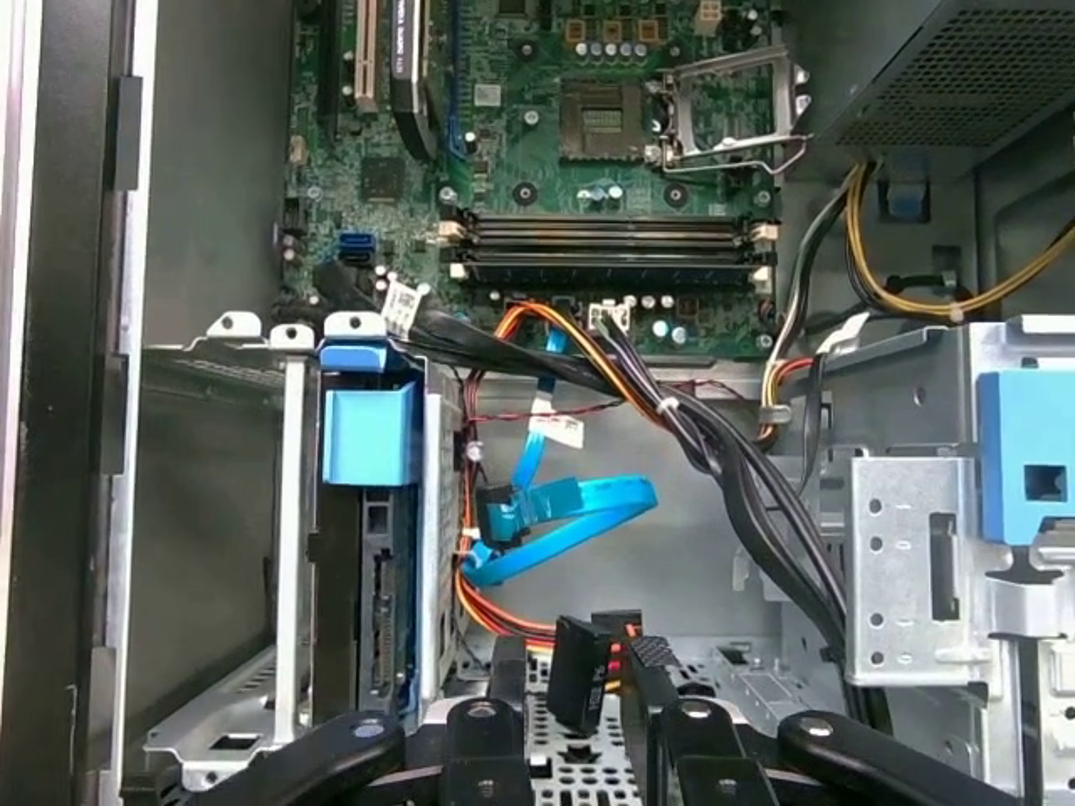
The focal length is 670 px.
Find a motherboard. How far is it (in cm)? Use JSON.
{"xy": [487, 150], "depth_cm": 33.3}
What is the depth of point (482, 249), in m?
0.321
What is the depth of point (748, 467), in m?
0.241
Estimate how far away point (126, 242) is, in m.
0.177
